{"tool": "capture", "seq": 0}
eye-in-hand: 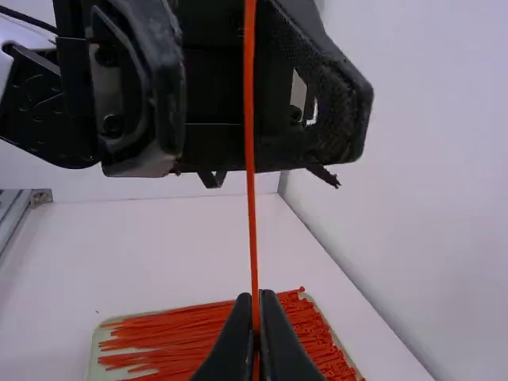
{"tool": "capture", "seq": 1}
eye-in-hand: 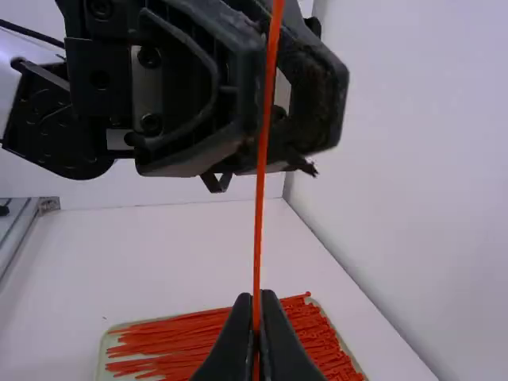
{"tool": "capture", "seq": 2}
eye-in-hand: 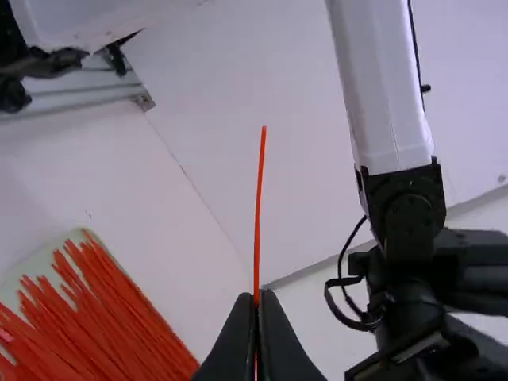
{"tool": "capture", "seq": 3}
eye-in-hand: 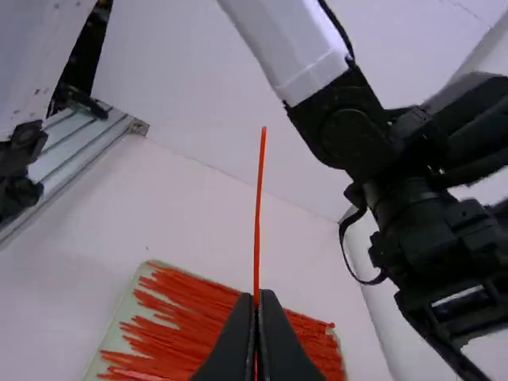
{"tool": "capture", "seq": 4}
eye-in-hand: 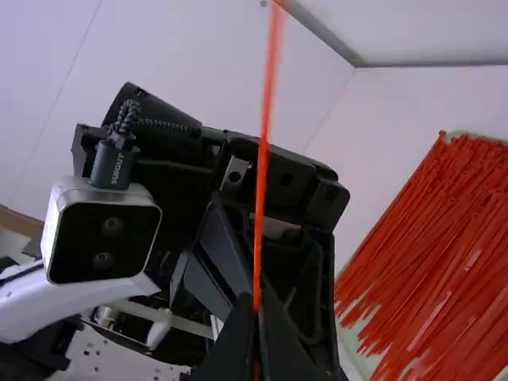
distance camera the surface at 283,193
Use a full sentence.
The surface at 283,193 lies at roughly 15.7 cm from the camera.
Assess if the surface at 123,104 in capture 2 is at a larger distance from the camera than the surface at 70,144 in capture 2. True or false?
True.
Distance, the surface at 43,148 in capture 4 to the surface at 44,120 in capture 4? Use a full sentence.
Between the surface at 43,148 in capture 4 and the surface at 44,120 in capture 4, the distance is 6.7 cm.
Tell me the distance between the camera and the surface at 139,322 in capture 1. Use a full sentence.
Along the camera's viewing axis, the surface at 139,322 in capture 1 is 50.0 cm out.
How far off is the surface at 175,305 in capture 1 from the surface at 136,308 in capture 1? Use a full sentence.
From the surface at 136,308 in capture 1 to the surface at 175,305 in capture 1 it is 6.4 cm.
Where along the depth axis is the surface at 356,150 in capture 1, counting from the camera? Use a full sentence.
The image puts the surface at 356,150 in capture 1 at a depth of 68.6 cm.
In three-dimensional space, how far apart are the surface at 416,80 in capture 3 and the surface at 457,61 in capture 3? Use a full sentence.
In the real scene, the surface at 416,80 in capture 3 and the surface at 457,61 in capture 3 are separated by 9.5 cm, point to point.
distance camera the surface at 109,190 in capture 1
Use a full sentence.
The depth of the surface at 109,190 in capture 1 is 79.2 cm.
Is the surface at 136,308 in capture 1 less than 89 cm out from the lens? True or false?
True.
